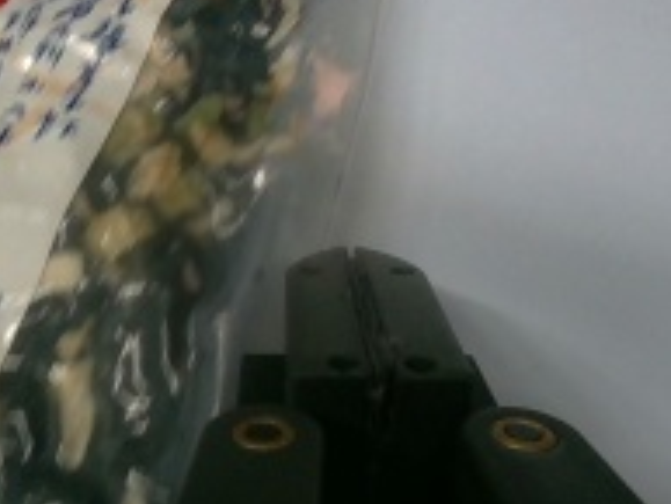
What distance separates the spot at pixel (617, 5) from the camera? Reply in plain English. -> It's roughly 14.3 cm from the lens.
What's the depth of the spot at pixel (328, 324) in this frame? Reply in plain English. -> Around 8.4 cm.
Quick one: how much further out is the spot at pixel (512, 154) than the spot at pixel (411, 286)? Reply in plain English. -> That's about 3.5 cm.
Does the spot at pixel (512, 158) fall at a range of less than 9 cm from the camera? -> nope
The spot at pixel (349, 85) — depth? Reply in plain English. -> Its depth is about 13.2 cm.
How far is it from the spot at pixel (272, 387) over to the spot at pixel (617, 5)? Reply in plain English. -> About 10.3 cm apart.
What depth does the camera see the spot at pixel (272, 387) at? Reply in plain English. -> That's 8.1 cm.
